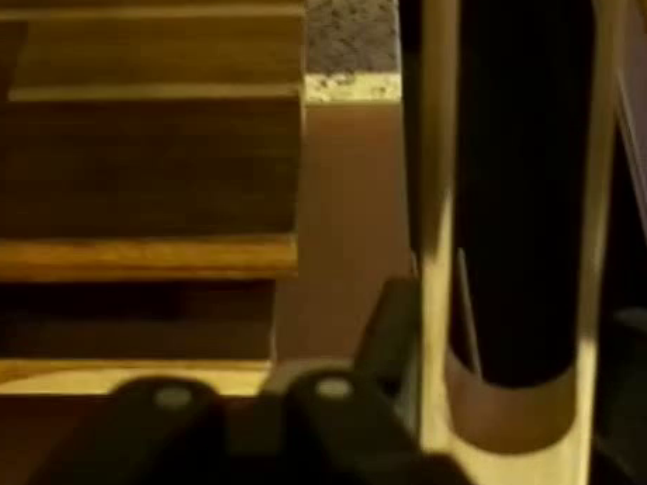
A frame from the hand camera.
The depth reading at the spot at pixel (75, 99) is 39.2 centimeters.
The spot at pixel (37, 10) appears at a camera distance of 42.7 centimeters.
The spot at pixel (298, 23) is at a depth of 41.8 centimeters.
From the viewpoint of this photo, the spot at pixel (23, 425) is 45.3 centimeters away.
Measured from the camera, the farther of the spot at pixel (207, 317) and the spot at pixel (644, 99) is the spot at pixel (644, 99).
